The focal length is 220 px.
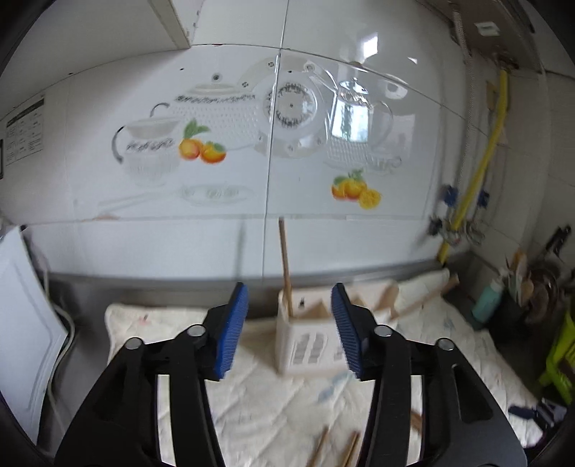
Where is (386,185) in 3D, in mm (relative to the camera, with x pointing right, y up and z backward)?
(169, 83, -359)

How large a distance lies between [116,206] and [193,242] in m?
0.139

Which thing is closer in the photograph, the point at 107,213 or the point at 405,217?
the point at 107,213

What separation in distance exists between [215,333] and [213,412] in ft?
0.904

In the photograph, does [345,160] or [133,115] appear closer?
[133,115]

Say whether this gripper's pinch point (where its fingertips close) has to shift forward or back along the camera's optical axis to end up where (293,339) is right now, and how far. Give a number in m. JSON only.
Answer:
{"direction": "forward", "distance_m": 0.127}

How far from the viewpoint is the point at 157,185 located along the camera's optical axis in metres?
0.266

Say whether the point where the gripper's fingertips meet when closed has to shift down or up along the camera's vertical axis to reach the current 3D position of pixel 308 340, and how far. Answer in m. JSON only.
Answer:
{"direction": "down", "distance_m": 0.105}

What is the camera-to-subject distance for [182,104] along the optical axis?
0.755 ft

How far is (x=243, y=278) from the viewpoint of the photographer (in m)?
0.363

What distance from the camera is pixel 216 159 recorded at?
0.275 m

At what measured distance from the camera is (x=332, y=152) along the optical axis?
1.024 ft

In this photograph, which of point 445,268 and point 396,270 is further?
point 445,268

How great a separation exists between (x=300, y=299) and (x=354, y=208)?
0.573 feet

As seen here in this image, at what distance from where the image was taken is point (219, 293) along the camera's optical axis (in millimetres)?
338

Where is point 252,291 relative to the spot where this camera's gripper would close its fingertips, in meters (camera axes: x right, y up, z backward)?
(-0.063, -0.063, -0.224)

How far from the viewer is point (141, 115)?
0.218 meters

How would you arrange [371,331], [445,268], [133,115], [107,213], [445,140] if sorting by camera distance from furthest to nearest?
[445,268]
[445,140]
[107,213]
[133,115]
[371,331]

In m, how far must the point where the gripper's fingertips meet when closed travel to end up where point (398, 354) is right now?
0.079

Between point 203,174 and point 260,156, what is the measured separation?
81 mm

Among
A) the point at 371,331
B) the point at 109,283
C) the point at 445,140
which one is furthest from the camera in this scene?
the point at 445,140

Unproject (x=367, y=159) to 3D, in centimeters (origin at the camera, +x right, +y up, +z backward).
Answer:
(12.4, 11.8, -33.0)

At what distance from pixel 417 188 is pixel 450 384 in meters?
0.413

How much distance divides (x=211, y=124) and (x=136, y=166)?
12.2 centimetres

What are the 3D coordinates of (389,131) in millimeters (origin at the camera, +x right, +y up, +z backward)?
(166, 170, -318)

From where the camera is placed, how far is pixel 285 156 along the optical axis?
29.8 centimetres

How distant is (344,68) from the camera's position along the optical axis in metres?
0.257
